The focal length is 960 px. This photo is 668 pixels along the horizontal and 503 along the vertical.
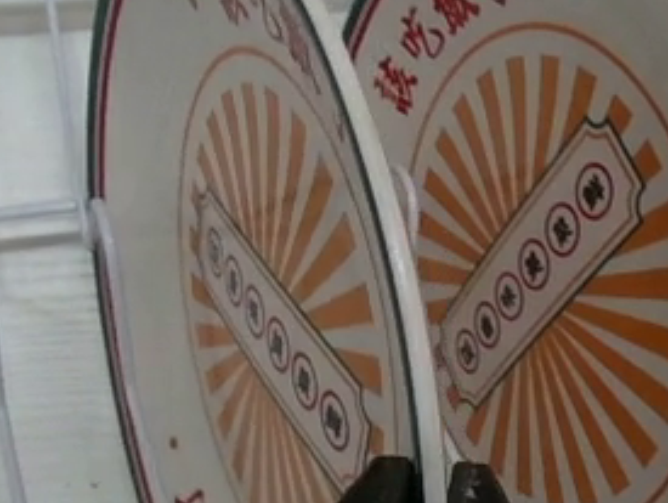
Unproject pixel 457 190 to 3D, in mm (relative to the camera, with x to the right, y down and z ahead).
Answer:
(30, -14, 231)

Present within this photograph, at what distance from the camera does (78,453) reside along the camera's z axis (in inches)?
11.13

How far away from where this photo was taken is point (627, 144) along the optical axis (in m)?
0.175

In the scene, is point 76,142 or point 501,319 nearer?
point 501,319

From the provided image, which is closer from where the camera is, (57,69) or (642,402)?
(642,402)

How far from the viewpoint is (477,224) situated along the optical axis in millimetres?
225

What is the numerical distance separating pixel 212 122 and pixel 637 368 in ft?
0.324

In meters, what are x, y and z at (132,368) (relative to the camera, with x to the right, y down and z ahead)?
(-0.054, 0.032, 0.265)

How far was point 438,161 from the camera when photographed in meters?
0.238

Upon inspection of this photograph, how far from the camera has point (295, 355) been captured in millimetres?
188

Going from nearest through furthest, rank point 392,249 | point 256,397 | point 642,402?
point 392,249
point 642,402
point 256,397

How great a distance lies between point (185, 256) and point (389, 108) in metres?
0.065

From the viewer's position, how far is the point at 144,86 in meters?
0.223

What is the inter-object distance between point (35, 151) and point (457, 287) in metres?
0.138

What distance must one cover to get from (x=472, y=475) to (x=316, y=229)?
0.200 feet

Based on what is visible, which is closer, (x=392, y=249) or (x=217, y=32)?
(x=392, y=249)

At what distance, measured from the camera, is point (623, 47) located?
17.1cm

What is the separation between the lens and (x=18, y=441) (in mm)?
282

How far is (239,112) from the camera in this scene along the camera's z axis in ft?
0.635

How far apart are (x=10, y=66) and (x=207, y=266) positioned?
118 mm

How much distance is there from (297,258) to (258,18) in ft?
0.139

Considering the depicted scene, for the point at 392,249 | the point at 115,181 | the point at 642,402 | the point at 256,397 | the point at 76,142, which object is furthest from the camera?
the point at 76,142

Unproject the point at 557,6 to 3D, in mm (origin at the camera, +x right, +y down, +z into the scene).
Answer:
(43, -47, 186)
